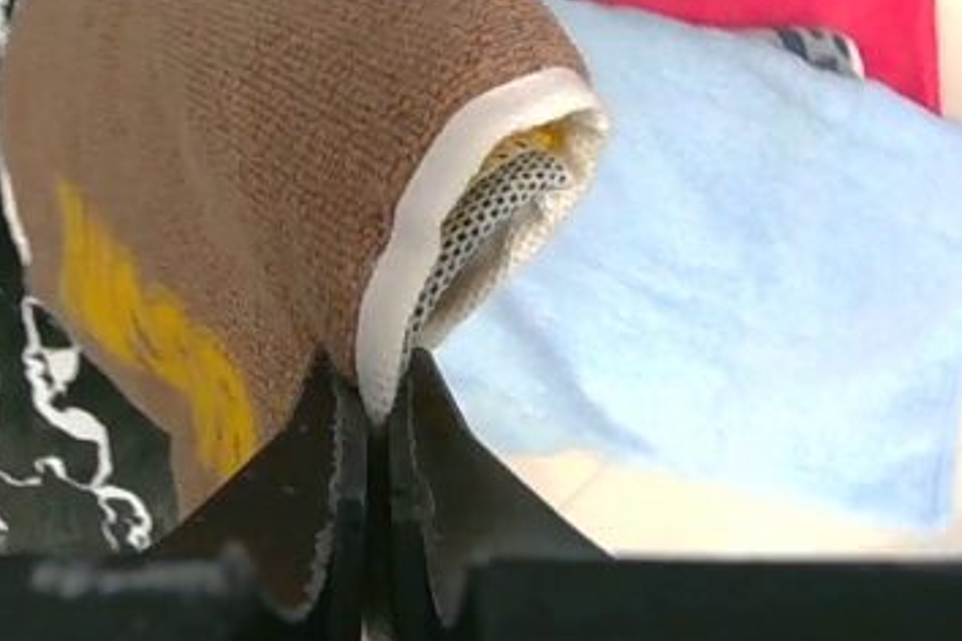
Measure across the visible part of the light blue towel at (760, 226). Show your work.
Real size ~ 17.6 cm
Edge pixels: (684, 474), (809, 69)
Size in the image = sqrt((809 - 684)**2 + (474 - 69)**2) = 424 px
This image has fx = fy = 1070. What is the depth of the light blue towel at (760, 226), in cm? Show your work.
Distance from the camera = focal length * real size / size in the image = 1070 * 17.6 / 424 = 44.4 cm
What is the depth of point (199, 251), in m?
0.158
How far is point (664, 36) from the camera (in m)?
0.410
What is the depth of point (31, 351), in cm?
46.2
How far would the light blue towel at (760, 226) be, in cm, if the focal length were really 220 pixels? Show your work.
Distance from the camera = focal length * real size / size in the image = 220 * 17.6 / 424 = 9.1 cm
